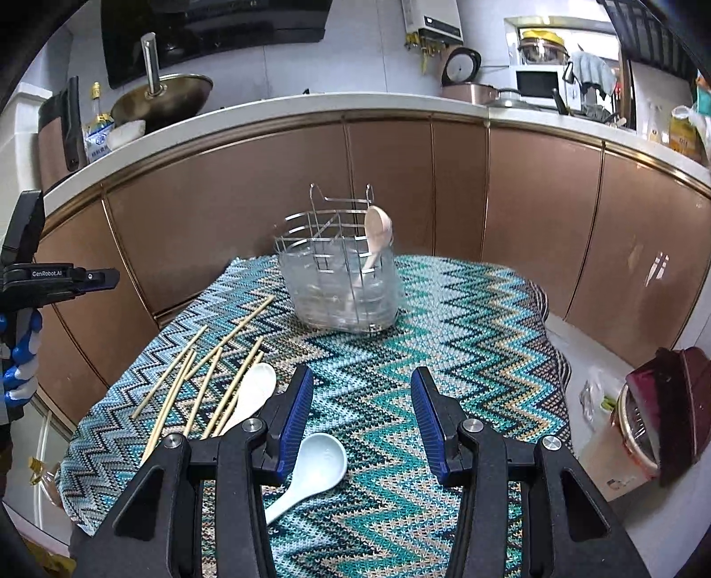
Question: Given the pale blue spoon at pixel 318,463 and pixel 237,292, return the one farther from the camera.
Answer: Pixel 237,292

Question: Given pixel 400,136 and pixel 481,204, return the one farther from the camera.
Answer: Pixel 481,204

Question: Given pixel 212,265 and pixel 468,316, return the one farther from the camera.
Answer: Pixel 212,265

Question: Given pixel 397,281 and pixel 352,201, return the one farther from the camera.
Answer: Pixel 352,201

Question: distance the pale blue spoon at pixel 318,463 and pixel 212,265
I need it in centimeters.
Answer: Roughly 51.1 centimetres

